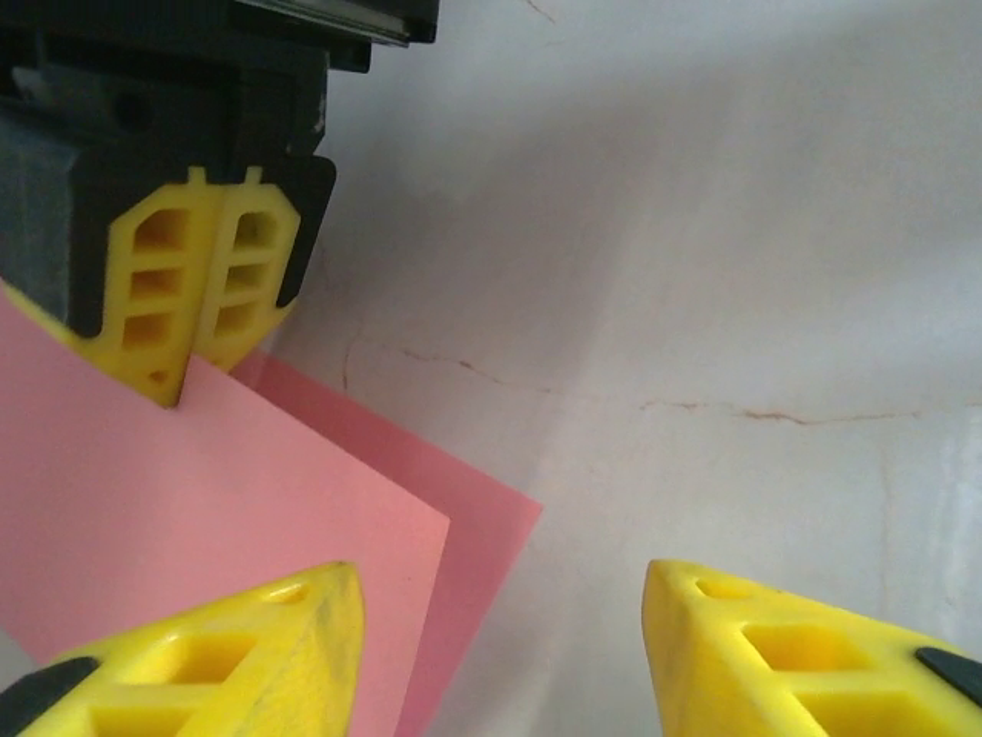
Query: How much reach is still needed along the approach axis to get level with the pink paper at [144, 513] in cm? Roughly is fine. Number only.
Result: 5
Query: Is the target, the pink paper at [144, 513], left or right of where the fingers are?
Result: left
